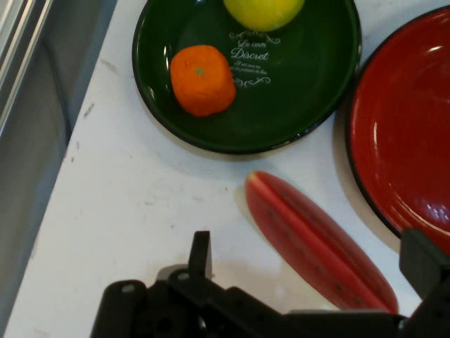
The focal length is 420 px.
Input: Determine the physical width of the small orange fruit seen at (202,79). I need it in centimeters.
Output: 5.7 cm
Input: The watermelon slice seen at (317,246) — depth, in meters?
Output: 0.326 m
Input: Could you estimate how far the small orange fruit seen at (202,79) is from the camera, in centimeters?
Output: 39.4 cm
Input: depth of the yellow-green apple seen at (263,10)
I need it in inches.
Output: 15.5 in
